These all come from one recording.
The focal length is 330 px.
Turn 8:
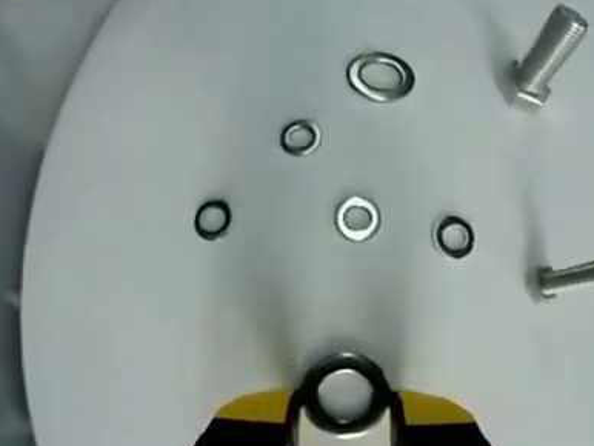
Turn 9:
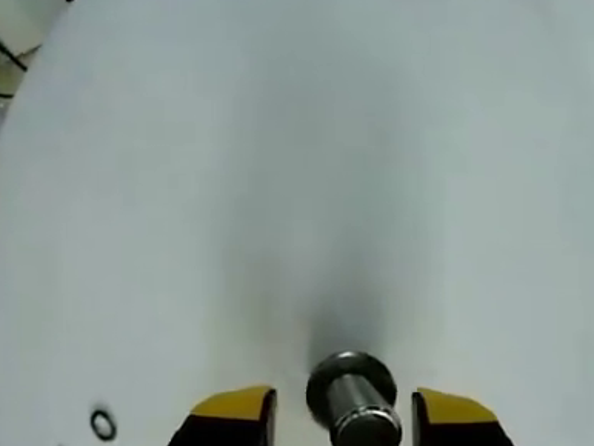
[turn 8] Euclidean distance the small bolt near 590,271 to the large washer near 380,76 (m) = 0.14
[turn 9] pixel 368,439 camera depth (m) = 0.07
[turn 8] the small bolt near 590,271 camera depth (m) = 0.08
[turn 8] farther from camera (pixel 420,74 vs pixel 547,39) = pixel 420,74
